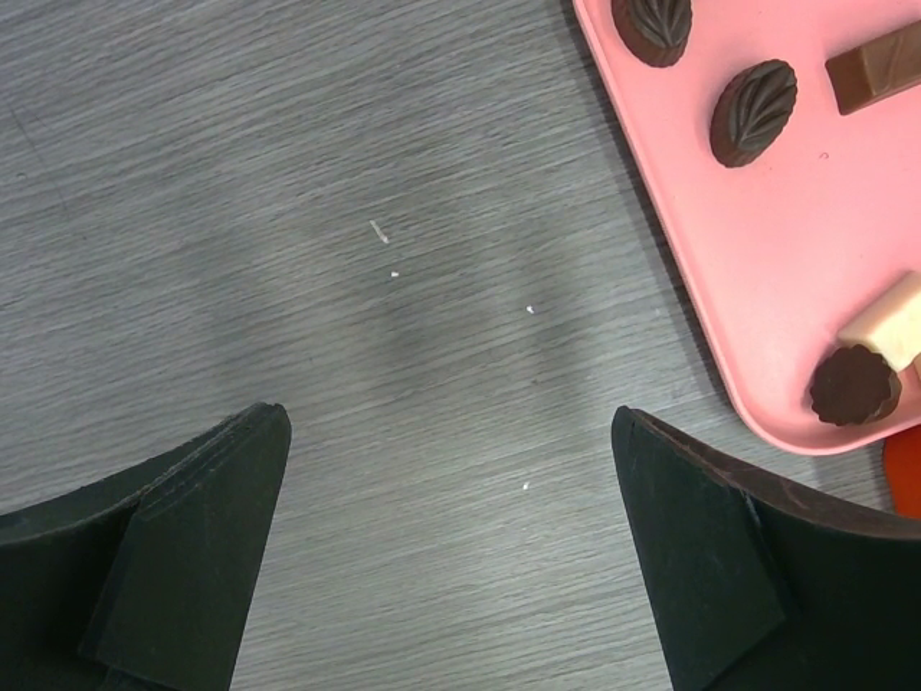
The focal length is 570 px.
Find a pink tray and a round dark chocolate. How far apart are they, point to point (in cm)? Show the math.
Pink tray: at (787, 241), depth ≈ 21.2 cm
Round dark chocolate: at (654, 28), depth ≈ 19.4 cm
Difference across the image ≈ 9.0 cm
Depth difference = 21.2 - 19.4 = 1.8 cm
Total distance = sqrt(difference across the image^2 + depth difference^2) = sqrt(9.0^2 + 1.8^2) = 9.2 cm
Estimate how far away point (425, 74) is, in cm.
21.5
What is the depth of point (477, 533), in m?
0.237
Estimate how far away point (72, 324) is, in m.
0.237
